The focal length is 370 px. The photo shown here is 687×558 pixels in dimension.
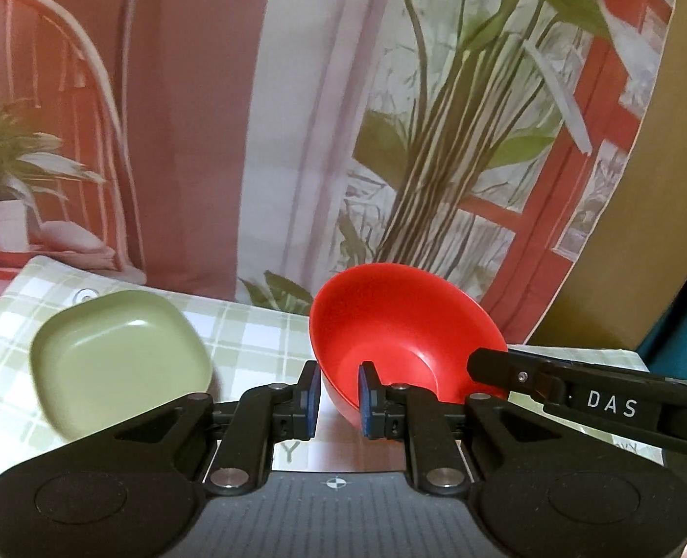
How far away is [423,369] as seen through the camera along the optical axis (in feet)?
0.698

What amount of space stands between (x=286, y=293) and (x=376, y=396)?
0.295m

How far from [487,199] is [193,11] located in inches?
11.79

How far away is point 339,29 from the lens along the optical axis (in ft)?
0.707

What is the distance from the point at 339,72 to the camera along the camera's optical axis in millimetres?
239

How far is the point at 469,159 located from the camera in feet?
0.971

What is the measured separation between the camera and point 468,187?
0.315m

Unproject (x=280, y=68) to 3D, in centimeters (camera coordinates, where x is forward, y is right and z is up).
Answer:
(23.2, -4.6, 15.3)

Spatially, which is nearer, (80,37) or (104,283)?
(80,37)

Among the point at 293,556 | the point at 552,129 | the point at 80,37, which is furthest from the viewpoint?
the point at 552,129

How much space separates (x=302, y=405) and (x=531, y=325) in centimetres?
42.9

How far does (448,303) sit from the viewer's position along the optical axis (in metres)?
0.217

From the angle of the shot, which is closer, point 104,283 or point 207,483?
point 207,483

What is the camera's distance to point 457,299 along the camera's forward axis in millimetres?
216

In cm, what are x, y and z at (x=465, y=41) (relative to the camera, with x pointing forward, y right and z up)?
(22.3, 9.3, 17.9)

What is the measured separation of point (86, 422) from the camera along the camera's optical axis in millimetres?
196

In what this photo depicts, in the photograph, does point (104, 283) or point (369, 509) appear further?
point (104, 283)

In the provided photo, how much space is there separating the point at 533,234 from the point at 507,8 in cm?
23.3

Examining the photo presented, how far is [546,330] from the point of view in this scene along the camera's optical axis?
44.2 cm

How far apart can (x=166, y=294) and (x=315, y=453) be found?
8.59 inches

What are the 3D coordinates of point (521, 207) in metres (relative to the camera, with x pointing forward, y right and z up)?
(0.331, 0.179, 0.070)

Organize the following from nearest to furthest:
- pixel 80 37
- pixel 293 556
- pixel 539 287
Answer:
pixel 293 556
pixel 80 37
pixel 539 287

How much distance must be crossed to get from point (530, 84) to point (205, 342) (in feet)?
1.163
